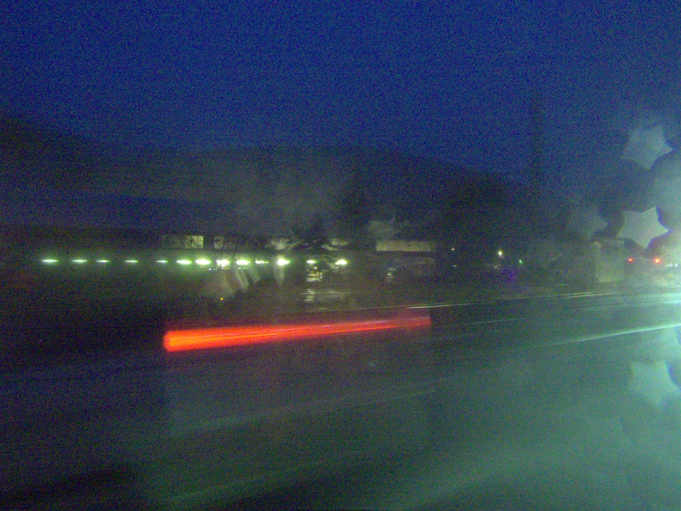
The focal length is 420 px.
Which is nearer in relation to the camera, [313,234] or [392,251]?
[313,234]

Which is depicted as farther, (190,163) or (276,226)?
(276,226)

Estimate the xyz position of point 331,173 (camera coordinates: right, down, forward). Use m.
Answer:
(-0.05, -0.44, 2.38)

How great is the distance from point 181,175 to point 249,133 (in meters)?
0.40

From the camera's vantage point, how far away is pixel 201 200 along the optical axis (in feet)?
7.02

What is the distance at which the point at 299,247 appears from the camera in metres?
2.31

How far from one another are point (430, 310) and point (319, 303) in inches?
28.6

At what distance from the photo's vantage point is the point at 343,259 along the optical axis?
96.9 inches

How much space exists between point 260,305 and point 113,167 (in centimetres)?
141

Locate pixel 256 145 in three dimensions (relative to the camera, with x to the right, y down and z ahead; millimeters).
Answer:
(-429, -539, 2149)

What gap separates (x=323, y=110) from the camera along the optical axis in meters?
2.20

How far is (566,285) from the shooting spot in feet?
124

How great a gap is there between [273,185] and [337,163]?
0.40m

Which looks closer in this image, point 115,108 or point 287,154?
point 115,108

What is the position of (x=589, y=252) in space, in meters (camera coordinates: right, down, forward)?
(44.23, -0.45, 73.47)

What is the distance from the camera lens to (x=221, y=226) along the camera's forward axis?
6.93ft

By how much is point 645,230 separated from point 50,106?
3833 cm

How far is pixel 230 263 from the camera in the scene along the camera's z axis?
2.10 metres

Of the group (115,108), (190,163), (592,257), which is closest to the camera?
(115,108)

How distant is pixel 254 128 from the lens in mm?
2117

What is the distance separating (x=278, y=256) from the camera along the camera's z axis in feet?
7.25

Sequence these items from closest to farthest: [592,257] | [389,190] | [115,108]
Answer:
[115,108] → [389,190] → [592,257]

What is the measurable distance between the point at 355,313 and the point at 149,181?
4.12ft
